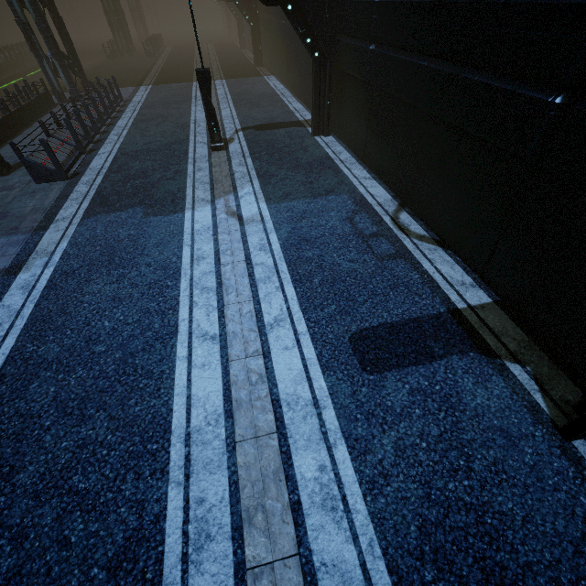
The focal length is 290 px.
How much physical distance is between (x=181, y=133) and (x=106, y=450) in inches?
514

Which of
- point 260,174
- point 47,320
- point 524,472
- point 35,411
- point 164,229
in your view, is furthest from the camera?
point 260,174

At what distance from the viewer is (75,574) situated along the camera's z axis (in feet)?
9.91

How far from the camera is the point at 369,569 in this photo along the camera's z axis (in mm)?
2977

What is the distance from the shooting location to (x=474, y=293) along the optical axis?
5.61 meters

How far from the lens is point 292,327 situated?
17.0 ft

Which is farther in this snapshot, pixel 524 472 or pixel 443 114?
pixel 443 114

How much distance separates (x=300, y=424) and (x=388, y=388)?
1.40 metres

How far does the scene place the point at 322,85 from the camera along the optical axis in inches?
428

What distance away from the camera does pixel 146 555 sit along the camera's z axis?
3107 millimetres

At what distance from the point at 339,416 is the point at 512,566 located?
2.19 m

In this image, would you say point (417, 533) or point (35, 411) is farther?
point (35, 411)

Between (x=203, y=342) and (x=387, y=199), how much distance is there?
6351mm

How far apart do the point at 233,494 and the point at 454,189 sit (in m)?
6.65

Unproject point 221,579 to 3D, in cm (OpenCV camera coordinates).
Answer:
(-73, 290, 297)

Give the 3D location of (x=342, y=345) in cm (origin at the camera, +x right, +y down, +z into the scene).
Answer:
(83, 88, 488)

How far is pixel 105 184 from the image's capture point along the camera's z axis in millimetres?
9484

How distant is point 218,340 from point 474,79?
6194 mm

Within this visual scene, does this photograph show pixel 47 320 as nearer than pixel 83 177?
Yes

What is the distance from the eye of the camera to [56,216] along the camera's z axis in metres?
8.15

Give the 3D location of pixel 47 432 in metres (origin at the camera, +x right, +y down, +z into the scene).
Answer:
(-3.38, 1.92, 4.03)

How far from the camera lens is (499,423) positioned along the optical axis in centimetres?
393

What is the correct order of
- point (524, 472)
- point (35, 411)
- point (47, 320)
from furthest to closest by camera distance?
point (47, 320) > point (35, 411) > point (524, 472)
